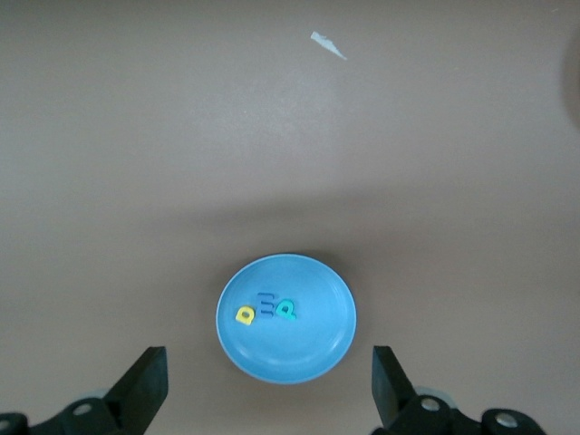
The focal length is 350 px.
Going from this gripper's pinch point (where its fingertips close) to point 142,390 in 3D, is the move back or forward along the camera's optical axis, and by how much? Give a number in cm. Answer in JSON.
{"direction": "back", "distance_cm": 3.9}

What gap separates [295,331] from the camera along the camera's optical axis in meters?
0.517

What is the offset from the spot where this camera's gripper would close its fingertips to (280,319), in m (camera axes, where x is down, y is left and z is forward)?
(0.081, 0.008, 0.349)

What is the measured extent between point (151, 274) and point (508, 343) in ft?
1.793

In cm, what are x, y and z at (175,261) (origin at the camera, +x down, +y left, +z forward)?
(5.7, 16.7, 49.9)

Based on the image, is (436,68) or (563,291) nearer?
(436,68)

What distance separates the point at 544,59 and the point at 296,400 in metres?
0.597

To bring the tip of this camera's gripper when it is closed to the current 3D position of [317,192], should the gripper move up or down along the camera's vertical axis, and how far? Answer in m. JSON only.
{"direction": "up", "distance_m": 0.102}

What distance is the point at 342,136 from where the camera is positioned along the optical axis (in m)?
0.473

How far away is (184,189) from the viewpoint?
1.579 feet

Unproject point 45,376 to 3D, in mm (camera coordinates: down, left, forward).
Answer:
(234, 373, 526)

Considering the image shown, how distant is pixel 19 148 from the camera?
46.6cm

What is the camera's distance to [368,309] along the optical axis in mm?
519

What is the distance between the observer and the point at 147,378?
12.9 cm

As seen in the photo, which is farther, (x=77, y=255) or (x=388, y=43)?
(x=77, y=255)

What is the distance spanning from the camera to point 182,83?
45.6 cm

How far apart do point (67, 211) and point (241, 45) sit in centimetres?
32.7

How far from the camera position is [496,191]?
49.2 cm

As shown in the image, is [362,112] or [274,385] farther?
[274,385]

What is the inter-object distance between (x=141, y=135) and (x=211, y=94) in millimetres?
108

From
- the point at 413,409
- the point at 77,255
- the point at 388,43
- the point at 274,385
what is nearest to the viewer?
the point at 413,409

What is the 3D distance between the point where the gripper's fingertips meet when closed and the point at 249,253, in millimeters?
340

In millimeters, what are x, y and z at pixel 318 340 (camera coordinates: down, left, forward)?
(176, -38, 520)

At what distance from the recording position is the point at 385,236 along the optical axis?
19.68 inches

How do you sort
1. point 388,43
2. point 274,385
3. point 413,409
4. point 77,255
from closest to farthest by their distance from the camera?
point 413,409
point 388,43
point 77,255
point 274,385

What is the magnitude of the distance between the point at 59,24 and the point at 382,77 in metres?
0.417

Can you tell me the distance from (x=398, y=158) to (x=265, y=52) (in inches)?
8.87
